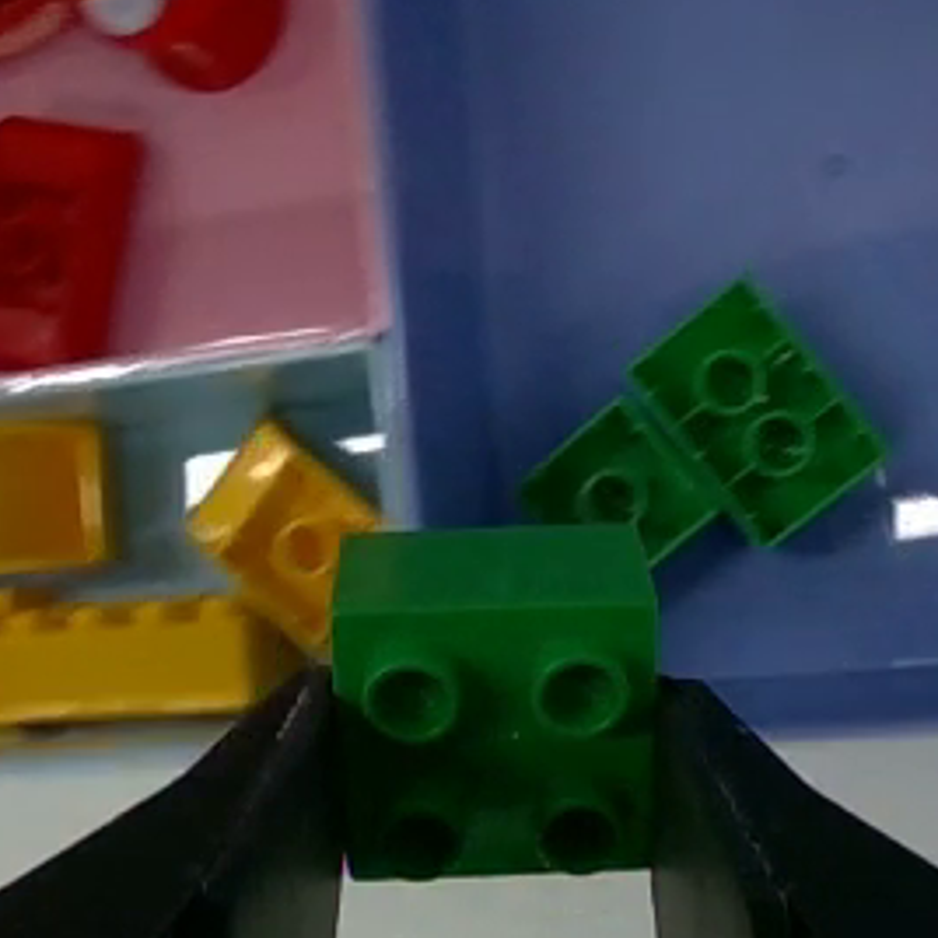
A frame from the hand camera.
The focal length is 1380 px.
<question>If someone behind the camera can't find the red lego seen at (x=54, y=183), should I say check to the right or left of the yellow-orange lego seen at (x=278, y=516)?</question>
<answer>Left.</answer>
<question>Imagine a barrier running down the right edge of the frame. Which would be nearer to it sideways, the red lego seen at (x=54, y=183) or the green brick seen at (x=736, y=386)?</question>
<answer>The green brick.</answer>
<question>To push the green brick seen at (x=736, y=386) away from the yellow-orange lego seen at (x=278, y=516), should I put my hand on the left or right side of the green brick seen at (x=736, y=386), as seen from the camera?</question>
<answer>Left.</answer>
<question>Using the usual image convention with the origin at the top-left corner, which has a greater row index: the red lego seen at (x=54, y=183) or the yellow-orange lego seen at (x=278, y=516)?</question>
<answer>The yellow-orange lego.</answer>
